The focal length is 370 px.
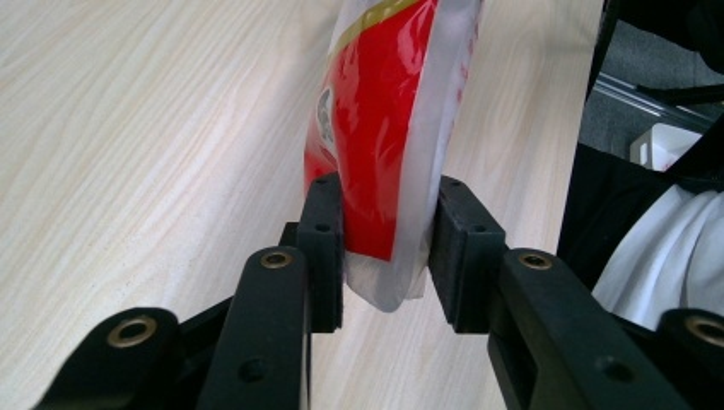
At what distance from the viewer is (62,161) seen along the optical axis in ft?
0.823

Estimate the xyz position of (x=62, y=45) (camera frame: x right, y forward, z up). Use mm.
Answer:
(-234, 287, 125)

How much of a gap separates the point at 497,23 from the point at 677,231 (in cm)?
25.2

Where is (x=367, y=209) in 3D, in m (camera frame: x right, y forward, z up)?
(0.002, 0.093, -0.001)

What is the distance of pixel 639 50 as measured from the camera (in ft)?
4.160

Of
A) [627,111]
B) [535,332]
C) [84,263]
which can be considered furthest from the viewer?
[627,111]

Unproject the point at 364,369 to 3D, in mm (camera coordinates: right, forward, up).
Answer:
(2, 223, -99)

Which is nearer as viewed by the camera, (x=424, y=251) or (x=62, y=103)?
(x=424, y=251)

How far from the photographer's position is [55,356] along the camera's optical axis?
8.13 inches

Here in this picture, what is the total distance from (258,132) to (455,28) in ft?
0.730

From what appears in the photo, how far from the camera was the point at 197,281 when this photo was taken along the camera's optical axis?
0.759 feet

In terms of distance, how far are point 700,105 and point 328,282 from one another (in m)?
1.606

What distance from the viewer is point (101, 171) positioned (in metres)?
0.251

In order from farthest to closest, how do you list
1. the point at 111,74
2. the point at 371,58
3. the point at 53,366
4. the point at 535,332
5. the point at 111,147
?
the point at 111,74 → the point at 111,147 → the point at 53,366 → the point at 371,58 → the point at 535,332

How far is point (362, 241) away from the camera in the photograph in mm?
97

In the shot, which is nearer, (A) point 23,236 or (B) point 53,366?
(B) point 53,366

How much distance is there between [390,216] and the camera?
93mm

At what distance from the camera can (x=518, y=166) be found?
293mm

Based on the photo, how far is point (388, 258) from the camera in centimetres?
9.7

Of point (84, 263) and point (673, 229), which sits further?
point (673, 229)

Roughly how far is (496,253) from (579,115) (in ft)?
0.989

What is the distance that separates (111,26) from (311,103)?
0.580ft

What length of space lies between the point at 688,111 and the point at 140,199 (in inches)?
61.05
